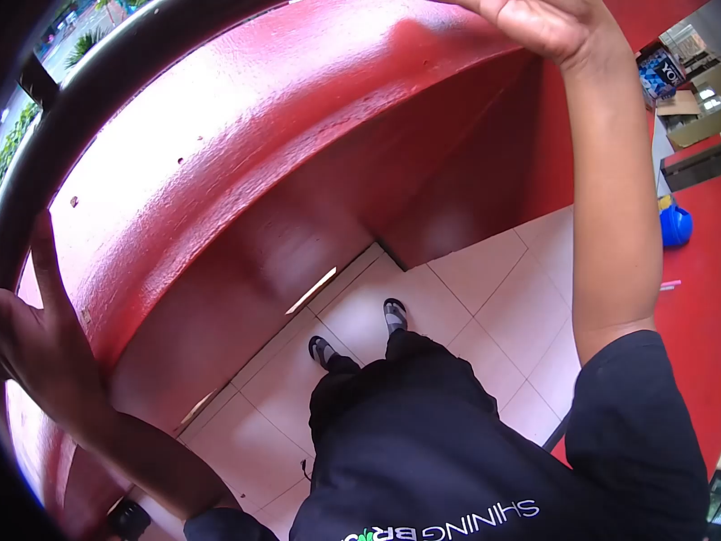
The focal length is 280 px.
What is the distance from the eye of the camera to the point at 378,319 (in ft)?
4.418

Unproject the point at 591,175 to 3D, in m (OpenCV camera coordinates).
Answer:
(0.155, -0.066, 0.132)

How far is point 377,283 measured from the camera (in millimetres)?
1385

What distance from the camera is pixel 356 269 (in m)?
1.369

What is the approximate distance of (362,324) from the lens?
1333mm

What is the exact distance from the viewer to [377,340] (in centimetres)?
131.6

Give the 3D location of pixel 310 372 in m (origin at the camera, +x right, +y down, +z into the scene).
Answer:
(-0.255, 0.500, 1.299)

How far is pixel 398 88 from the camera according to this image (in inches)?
6.45

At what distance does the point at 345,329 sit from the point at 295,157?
1.221 m

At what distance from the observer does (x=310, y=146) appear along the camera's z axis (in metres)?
0.151

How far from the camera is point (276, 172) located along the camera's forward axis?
14.5 cm

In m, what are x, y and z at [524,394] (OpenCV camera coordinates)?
(0.963, 0.760, 1.335)

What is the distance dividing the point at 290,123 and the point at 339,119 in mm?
31

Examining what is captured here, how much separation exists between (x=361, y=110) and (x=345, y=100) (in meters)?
0.013

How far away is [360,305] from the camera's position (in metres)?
1.365
